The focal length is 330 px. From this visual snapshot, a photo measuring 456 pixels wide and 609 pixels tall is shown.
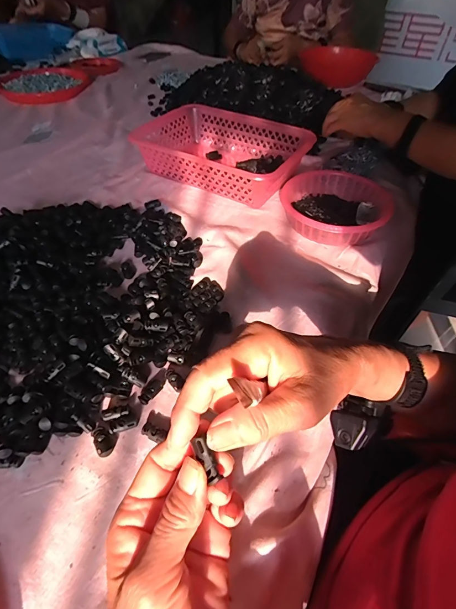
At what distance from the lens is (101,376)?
0.35 m

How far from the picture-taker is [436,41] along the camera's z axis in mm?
1540

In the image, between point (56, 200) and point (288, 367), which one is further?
point (56, 200)

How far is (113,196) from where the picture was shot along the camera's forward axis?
0.60m

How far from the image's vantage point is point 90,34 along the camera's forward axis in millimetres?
1161

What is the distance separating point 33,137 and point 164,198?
1.331ft

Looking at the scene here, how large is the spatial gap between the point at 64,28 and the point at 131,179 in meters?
1.01

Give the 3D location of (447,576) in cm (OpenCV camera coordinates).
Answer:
(13.0, 16.1, 19.8)

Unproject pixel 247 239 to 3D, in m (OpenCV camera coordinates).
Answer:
(0.031, -0.101, 0.519)

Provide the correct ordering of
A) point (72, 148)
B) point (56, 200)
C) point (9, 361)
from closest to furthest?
point (9, 361) < point (56, 200) < point (72, 148)

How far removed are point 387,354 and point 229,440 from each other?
154mm

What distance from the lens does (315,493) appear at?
11.89 inches

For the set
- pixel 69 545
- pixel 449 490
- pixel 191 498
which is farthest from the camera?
pixel 69 545

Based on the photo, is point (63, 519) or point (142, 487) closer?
point (142, 487)

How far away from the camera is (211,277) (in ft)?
1.54

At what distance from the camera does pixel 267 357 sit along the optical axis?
201 millimetres

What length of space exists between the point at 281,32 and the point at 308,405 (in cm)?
137.4

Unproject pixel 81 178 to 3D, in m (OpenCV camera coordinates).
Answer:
(-0.279, -0.241, 0.637)

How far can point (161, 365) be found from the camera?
1.237 ft

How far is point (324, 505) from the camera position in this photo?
30.0cm

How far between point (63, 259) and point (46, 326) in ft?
0.34

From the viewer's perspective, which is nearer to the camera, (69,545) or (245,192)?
(69,545)

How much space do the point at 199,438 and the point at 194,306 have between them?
25.0 cm
